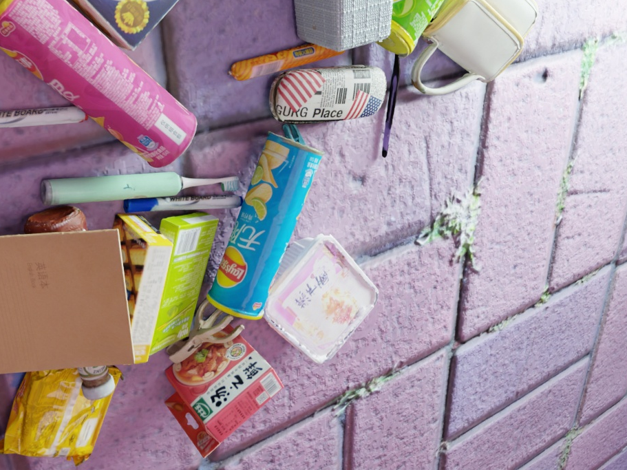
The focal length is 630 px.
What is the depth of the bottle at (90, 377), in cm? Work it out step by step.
Edge pixels: (45, 209), (112, 393)
Actual span ≈ 20.1 cm
Span in pixels = √((112 - 45)² + (393 - 209)²) = 196 px
Depth = focal length × actual span / span in pixels = 630 × 20.1 / 196 = 64.6 cm
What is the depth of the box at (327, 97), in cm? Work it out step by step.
Edge pixels: (269, 98), (385, 90)
Actual span ≈ 13.9 cm
Span in pixels = √((385 - 269)² + (98 - 90)²) = 116 px
Depth = focal length × actual span / span in pixels = 630 × 13.9 / 116 = 75.5 cm
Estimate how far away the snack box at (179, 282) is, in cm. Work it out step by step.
Edge pixels: (192, 212), (155, 353)
Actual span ≈ 16.6 cm
Span in pixels = √((192 - 155)² + (353 - 212)²) = 146 px
Depth = focal length × actual span / span in pixels = 630 × 16.6 / 146 = 71.6 cm
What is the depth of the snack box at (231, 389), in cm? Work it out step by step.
Edge pixels: (178, 422), (257, 351)
Actual span ≈ 13.1 cm
Span in pixels = √((257 - 178)² + (422 - 351)²) = 106 px
Depth = focal length × actual span / span in pixels = 630 × 13.1 / 106 = 77.9 cm
